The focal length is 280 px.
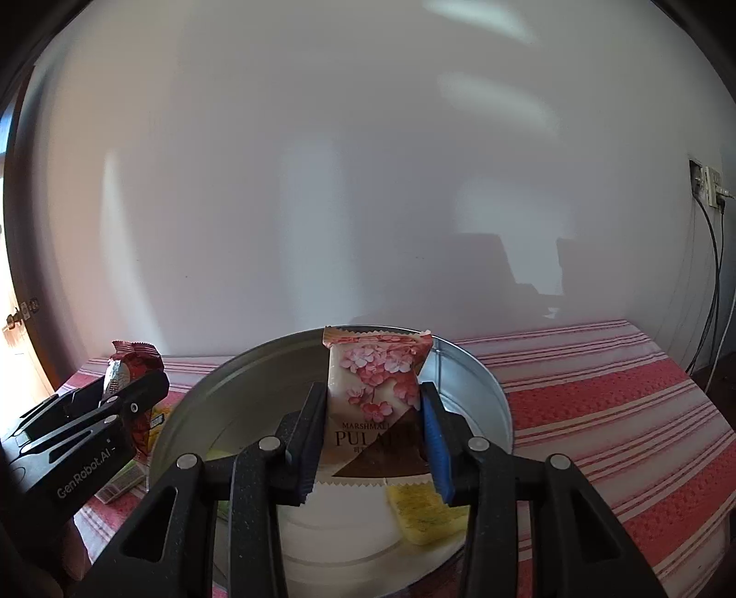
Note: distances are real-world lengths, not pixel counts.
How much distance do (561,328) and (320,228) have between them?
330mm

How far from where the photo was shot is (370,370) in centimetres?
11.4

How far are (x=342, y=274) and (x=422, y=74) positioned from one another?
0.840 ft

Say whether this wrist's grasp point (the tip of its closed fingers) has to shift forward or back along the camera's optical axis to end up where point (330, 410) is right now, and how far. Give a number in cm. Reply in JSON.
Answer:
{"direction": "back", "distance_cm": 2.1}

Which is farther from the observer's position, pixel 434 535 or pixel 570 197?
pixel 570 197

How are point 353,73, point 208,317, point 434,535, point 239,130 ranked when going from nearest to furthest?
point 434,535, point 353,73, point 239,130, point 208,317

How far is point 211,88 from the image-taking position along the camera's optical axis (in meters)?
0.25

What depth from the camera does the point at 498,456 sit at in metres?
0.07

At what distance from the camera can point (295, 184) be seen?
300 millimetres

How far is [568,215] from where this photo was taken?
0.855 ft

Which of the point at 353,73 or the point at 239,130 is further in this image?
the point at 239,130

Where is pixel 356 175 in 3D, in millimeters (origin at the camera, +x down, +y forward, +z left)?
(-147, 287, 5)

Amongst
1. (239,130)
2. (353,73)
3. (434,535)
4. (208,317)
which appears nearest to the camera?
(434,535)

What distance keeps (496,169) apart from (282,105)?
0.25 metres

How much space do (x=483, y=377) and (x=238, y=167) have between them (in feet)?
1.13

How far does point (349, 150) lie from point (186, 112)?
9.81 inches

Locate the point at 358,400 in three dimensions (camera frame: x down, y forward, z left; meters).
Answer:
(0.035, 0.109, 0.001)

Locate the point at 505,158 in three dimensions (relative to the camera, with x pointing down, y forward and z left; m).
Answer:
(-0.166, 0.250, -0.155)

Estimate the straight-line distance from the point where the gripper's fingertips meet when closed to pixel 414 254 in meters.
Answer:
0.22

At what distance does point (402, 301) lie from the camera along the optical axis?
0.34 meters

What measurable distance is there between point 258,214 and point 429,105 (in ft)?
0.77

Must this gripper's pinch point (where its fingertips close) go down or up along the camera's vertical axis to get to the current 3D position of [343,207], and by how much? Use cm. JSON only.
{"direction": "up", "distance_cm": 15.3}

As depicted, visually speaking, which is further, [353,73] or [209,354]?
[209,354]

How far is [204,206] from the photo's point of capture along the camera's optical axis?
0.33 meters

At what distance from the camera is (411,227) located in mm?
303

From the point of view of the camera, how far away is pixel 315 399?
0.11 meters

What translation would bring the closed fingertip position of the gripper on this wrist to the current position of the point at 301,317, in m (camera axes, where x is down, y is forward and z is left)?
(-0.029, 0.246, 0.080)
